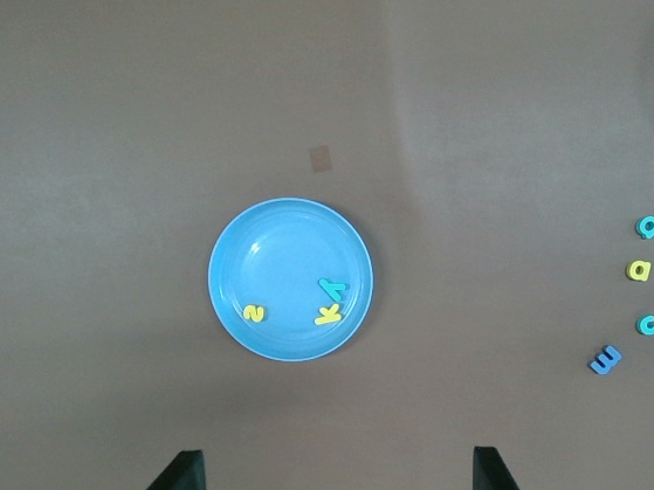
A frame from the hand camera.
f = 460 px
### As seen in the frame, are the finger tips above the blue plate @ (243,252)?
No.

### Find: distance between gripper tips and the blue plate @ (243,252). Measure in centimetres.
Looks like 43 cm.

